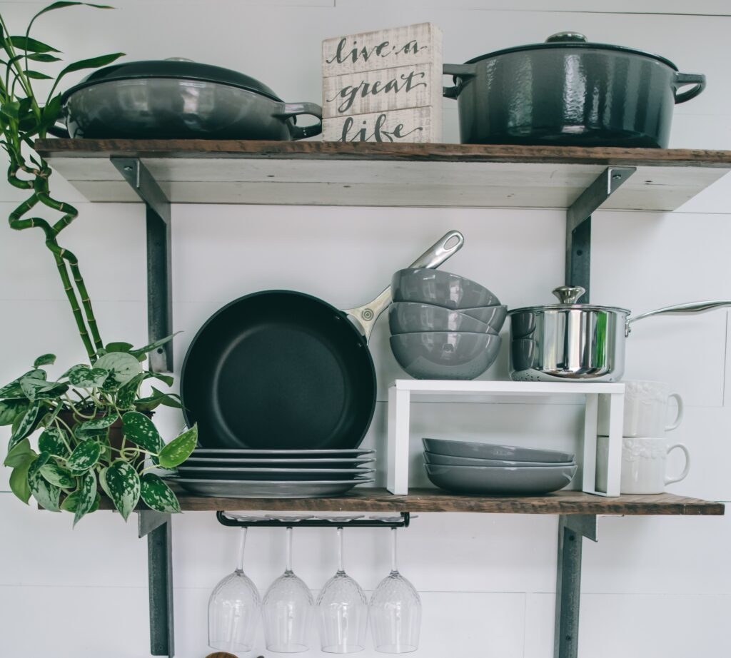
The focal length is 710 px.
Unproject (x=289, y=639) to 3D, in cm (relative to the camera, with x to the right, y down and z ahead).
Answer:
(-12, 48, 109)

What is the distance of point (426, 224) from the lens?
126 cm

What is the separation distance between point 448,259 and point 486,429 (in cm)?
31

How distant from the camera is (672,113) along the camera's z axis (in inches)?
40.4

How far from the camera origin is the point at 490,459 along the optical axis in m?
1.01

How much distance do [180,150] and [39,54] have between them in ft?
1.12

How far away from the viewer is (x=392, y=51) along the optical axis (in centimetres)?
103

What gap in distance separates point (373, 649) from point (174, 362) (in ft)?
1.99

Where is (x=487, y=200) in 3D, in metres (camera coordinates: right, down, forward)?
(0.21, -0.22, 1.23)

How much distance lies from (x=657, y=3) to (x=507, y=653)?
1187mm

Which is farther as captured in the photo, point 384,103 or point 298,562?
point 298,562

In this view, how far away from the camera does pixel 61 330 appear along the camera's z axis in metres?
1.24

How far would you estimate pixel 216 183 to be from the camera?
3.73ft

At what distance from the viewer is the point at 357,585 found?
1.10 m

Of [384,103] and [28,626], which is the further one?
[28,626]

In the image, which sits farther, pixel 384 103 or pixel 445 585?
pixel 445 585

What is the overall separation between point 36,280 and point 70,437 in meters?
0.41

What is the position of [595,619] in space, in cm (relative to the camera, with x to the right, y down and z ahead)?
(40, 51, 125)

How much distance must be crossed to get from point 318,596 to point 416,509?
0.33 meters

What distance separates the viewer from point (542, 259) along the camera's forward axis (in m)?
1.26

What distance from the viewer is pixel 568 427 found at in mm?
1246
